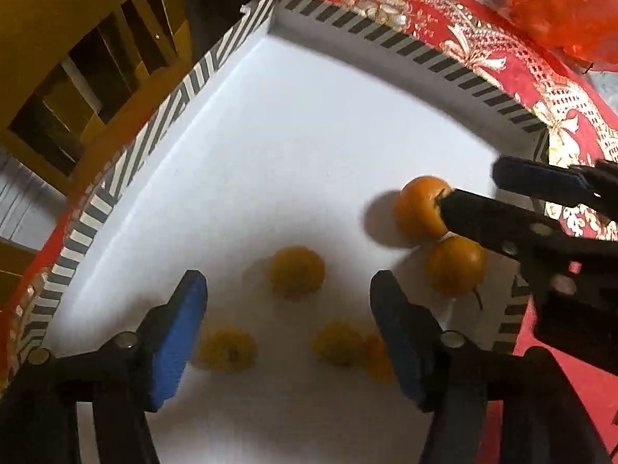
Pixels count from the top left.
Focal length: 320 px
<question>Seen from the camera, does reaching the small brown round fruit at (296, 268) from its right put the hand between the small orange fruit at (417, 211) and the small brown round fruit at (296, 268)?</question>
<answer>yes</answer>
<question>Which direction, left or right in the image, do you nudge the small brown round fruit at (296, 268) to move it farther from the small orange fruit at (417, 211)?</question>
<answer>left</answer>
